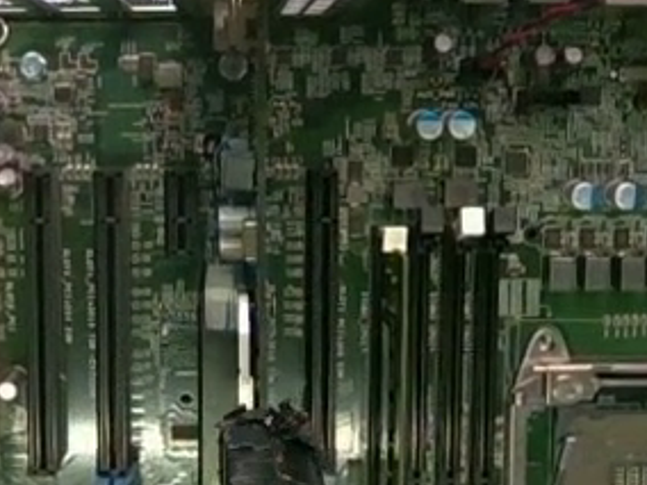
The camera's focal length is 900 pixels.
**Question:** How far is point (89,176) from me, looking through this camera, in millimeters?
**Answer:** 256 mm

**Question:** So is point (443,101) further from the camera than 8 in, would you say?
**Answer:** Yes

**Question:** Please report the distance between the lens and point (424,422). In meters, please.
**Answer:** 0.277 m

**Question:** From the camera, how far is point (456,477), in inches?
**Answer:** 11.0 in

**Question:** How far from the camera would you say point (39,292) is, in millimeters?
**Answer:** 254 mm

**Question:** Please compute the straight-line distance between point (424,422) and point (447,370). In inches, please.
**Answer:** 0.7 in

